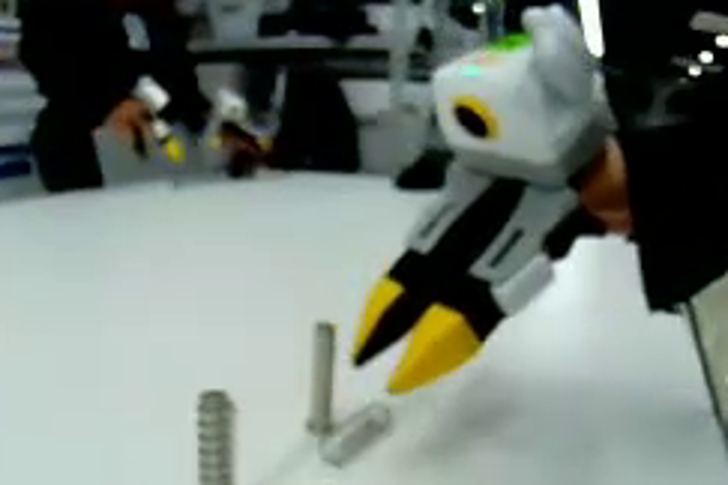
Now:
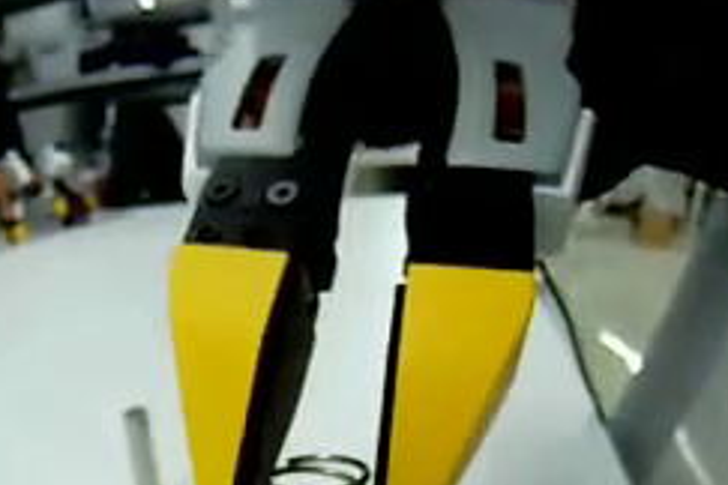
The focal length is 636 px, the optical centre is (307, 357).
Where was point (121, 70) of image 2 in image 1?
[298, 38]
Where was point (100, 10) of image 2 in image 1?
out of view
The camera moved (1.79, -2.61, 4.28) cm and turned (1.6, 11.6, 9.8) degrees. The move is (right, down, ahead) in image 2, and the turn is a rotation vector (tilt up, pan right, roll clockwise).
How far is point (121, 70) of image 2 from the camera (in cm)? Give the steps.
Match in image 1: (298, 38)
Lens distortion: too large to triangulate
Depth by eye: about 219.3 cm
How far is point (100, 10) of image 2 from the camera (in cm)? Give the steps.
Match in image 1: out of view, so can't triangulate
Depth by eye: about 342.7 cm
